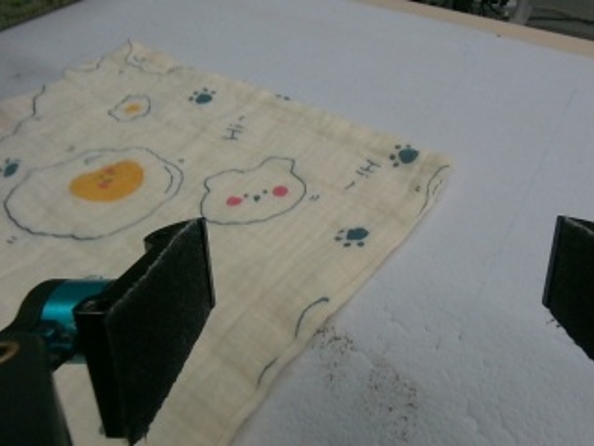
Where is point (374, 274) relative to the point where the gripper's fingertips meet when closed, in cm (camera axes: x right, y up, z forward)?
(1.5, -1.6, 6.7)

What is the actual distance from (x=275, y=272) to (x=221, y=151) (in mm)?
96

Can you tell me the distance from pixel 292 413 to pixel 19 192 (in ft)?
0.656

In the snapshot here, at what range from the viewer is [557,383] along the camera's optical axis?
0.452ft

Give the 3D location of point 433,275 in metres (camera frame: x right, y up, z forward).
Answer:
(0.061, -0.023, 0.174)

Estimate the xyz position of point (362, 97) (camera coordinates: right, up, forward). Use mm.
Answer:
(45, 85, 269)

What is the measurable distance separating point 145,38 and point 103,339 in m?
0.359

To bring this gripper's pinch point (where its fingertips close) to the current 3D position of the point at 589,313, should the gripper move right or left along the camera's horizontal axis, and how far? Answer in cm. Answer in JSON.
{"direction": "right", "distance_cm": 4.0}

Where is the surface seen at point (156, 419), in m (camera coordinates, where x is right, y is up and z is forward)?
(-0.050, -0.070, 0.149)

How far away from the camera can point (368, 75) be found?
0.942 feet

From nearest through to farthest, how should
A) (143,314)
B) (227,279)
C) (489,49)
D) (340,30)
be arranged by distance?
(143,314) < (227,279) < (489,49) < (340,30)

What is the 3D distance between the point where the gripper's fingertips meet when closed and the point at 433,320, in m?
0.070

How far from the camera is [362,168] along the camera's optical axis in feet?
0.735

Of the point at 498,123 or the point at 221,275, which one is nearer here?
the point at 221,275

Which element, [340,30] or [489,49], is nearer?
[489,49]

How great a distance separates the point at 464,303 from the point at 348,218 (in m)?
0.069

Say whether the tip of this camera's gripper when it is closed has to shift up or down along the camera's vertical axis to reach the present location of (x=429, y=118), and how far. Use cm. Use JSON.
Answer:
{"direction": "up", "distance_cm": 7.3}

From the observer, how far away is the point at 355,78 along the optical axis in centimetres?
28.5

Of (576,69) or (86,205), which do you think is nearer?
(86,205)

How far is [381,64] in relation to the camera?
0.970ft

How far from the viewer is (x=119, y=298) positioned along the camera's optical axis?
6.8 centimetres

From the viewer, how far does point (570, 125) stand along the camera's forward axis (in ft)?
0.752

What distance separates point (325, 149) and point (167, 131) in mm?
103

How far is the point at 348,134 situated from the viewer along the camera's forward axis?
244 mm

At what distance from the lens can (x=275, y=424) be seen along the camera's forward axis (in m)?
0.142

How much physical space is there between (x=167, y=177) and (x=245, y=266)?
82 millimetres

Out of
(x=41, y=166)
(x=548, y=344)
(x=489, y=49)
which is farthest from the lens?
(x=489, y=49)
